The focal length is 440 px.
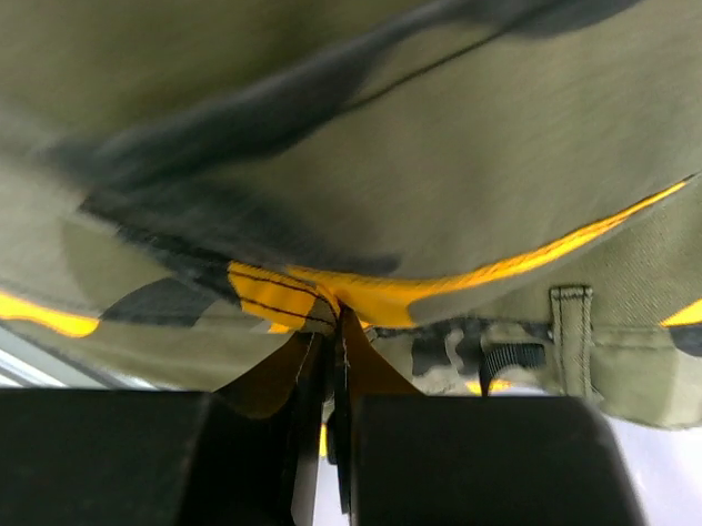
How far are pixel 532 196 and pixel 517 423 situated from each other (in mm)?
128

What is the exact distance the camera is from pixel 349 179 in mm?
141

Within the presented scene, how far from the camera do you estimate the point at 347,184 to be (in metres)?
0.142

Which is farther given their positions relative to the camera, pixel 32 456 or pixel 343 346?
pixel 343 346

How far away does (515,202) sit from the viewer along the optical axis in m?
0.146

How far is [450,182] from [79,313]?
155 millimetres

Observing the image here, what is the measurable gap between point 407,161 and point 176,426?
0.121 meters

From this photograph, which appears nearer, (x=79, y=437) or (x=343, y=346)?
(x=79, y=437)

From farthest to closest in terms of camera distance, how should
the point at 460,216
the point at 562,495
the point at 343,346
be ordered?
the point at 460,216
the point at 343,346
the point at 562,495

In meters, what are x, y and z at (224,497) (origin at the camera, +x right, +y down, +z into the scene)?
(-0.011, 0.021, 0.038)

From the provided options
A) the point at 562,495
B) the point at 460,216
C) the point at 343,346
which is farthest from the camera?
the point at 460,216

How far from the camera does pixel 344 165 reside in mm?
139

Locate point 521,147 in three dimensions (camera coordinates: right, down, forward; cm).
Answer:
(5.4, -3.6, 13.7)

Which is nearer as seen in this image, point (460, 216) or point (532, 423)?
point (532, 423)

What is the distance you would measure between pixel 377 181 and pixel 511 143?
0.143ft

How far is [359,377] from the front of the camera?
0.085m

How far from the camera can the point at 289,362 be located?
0.305 ft

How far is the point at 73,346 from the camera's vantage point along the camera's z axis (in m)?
0.190

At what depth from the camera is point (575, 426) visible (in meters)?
0.031

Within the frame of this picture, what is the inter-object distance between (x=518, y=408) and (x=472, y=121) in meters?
0.116

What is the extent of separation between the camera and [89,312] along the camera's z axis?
177 millimetres

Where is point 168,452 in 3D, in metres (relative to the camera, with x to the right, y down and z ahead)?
(-0.013, 0.013, 0.030)
